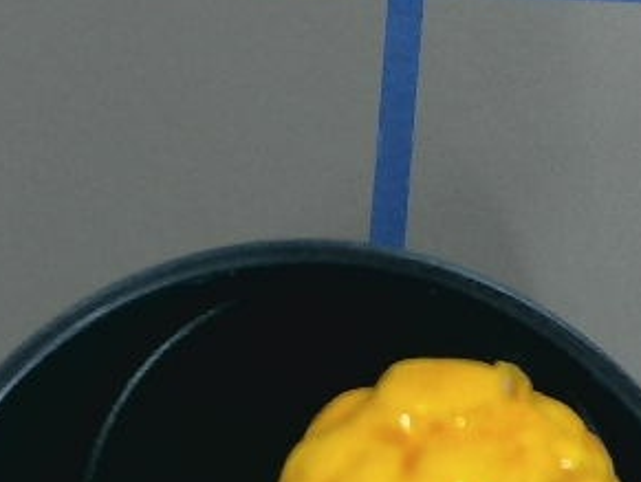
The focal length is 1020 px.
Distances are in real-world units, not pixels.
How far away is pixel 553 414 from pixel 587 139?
4.91 inches

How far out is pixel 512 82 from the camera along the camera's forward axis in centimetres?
27.8

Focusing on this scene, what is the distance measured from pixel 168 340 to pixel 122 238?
3.3cm

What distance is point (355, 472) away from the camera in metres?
0.163

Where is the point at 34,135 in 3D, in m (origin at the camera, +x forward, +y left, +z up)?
(0.294, 0.082, 0.031)

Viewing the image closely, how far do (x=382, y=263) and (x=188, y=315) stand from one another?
0.326ft

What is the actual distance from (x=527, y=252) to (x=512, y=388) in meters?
0.113

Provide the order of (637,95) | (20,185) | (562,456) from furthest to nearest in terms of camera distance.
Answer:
(20,185) → (637,95) → (562,456)

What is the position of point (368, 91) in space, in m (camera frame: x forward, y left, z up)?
(0.283, -0.014, 0.042)

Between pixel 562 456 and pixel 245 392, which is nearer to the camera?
pixel 562 456

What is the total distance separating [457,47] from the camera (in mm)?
279

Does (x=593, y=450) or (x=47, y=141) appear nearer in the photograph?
(x=593, y=450)

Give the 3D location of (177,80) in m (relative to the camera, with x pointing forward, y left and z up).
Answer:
(0.289, 0.041, 0.046)

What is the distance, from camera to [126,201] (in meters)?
0.292

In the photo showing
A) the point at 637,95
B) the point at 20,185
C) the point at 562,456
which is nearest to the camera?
the point at 562,456

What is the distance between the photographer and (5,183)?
0.970 ft

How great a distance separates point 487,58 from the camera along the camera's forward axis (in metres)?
0.279

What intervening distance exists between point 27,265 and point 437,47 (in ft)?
0.434

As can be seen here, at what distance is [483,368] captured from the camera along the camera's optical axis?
0.572ft

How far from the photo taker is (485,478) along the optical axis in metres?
0.160

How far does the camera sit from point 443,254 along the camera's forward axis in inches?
11.09

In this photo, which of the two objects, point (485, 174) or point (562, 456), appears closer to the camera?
point (562, 456)

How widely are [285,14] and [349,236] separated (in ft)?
0.214
